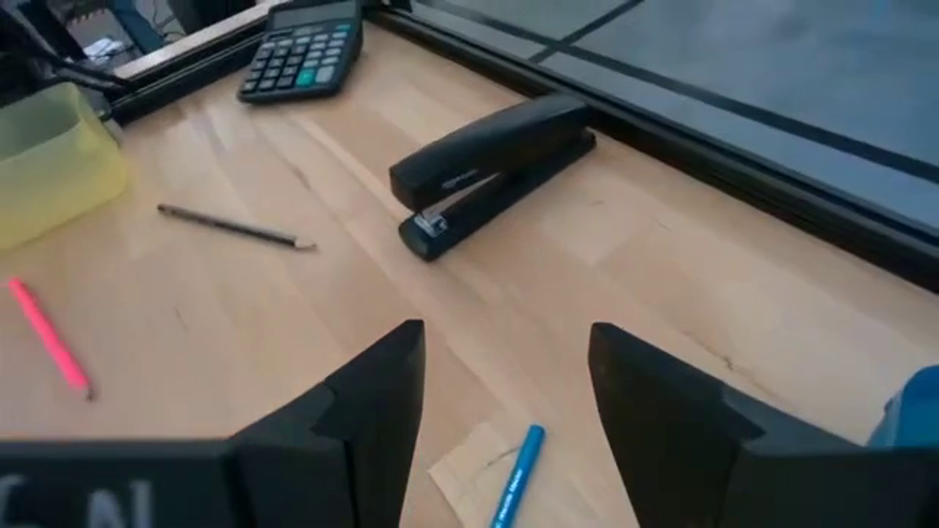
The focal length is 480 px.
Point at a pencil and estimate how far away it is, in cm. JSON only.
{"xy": [173, 211], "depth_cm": 39.0}
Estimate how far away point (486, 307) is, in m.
0.271
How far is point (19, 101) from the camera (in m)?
0.461
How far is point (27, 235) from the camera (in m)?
0.402
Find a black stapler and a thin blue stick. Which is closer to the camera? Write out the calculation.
Black stapler: at (461, 181), depth ≈ 28.1 cm
Thin blue stick: at (509, 500), depth ≈ 20.2 cm
Compare the depths: 20.2 < 28.1
Answer: thin blue stick
